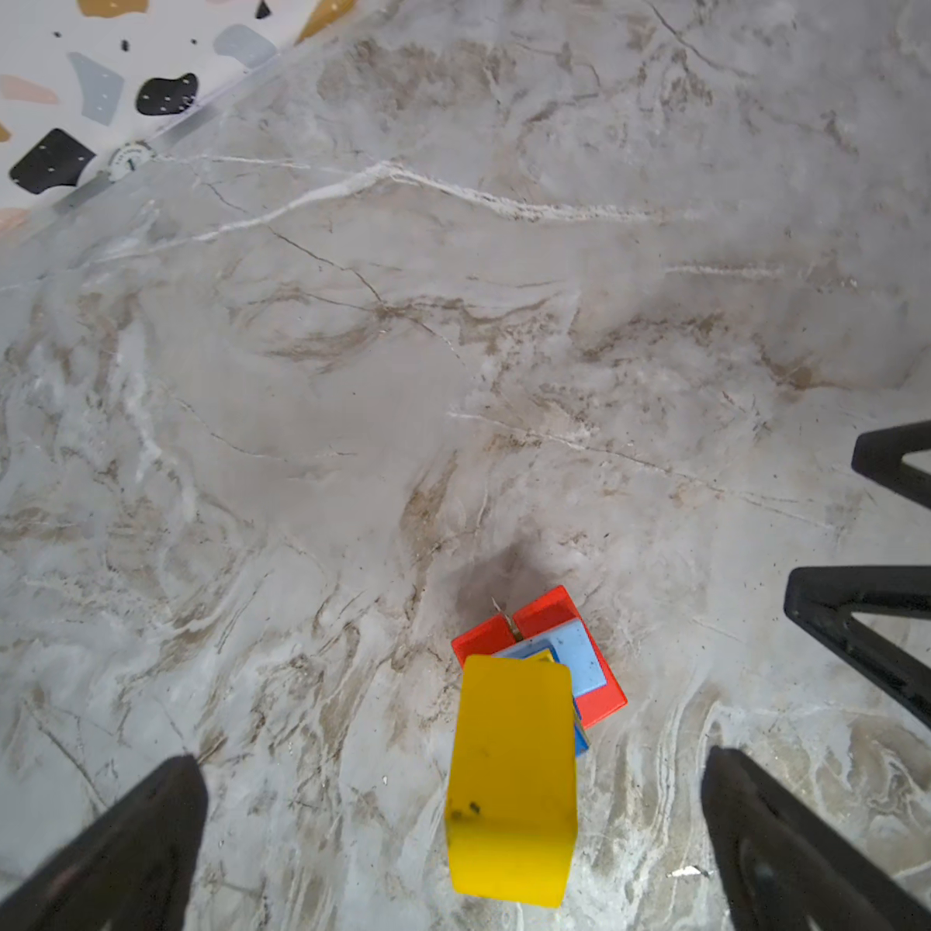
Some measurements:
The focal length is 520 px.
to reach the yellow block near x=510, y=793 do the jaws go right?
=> Yes
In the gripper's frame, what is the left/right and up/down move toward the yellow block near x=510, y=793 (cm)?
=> right 1.3, down 2.5
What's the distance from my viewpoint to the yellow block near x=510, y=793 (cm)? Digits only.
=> 12.2
